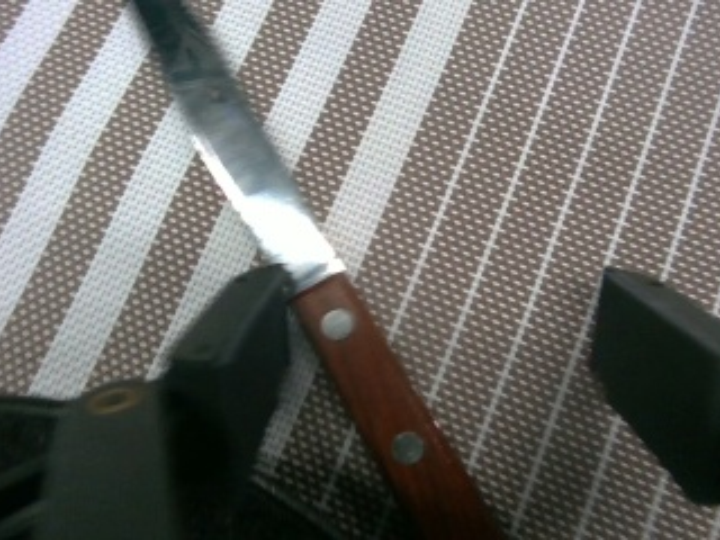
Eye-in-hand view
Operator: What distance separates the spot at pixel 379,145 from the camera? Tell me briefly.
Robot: About 113 millimeters from the camera.
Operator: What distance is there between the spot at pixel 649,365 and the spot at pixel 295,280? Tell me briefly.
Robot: About 65 millimeters apart.
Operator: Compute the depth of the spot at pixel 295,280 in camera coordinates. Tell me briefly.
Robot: Roughly 100 millimeters from the viewpoint.
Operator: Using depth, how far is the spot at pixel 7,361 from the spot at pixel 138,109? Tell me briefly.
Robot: roughly 64 millimeters
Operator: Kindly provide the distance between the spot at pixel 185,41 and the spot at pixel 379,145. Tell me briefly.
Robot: Roughly 54 millimeters in a straight line.
